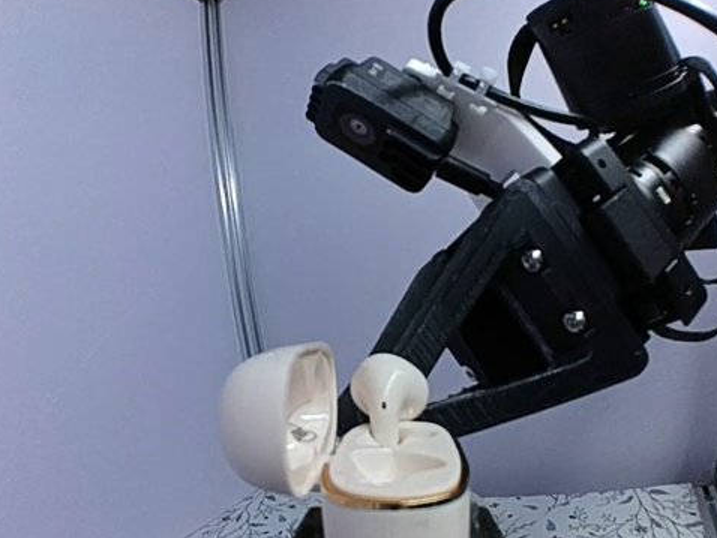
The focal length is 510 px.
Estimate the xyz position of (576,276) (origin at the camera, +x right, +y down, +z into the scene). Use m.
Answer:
(0.060, 0.002, 0.131)

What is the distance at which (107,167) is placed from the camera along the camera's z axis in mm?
677

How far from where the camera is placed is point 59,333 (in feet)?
1.888

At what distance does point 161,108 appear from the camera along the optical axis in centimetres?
78.3

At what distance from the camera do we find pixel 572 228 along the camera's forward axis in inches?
5.31

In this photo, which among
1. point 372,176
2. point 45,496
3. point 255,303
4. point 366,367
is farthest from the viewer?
point 255,303

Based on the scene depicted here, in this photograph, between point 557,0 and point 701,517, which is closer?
point 557,0

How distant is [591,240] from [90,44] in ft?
2.549

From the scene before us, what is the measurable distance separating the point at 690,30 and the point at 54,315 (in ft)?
3.025

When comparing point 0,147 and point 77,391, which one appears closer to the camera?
point 0,147

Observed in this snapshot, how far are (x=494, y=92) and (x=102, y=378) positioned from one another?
639 millimetres

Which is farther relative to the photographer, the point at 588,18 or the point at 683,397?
the point at 683,397

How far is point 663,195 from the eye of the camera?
16.8 cm

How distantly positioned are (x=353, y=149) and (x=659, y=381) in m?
0.626

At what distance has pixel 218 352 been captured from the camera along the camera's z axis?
32.87 inches

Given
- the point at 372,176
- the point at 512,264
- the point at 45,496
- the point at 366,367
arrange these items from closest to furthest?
1. the point at 366,367
2. the point at 512,264
3. the point at 45,496
4. the point at 372,176

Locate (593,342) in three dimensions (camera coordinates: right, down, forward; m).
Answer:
(0.063, 0.020, 0.128)

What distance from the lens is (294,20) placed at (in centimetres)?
82.0

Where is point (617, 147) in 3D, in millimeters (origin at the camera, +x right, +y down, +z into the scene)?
(107, -51, 190)

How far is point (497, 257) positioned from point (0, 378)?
1.955 feet

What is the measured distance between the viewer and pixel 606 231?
0.132 meters

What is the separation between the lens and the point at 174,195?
2.605ft
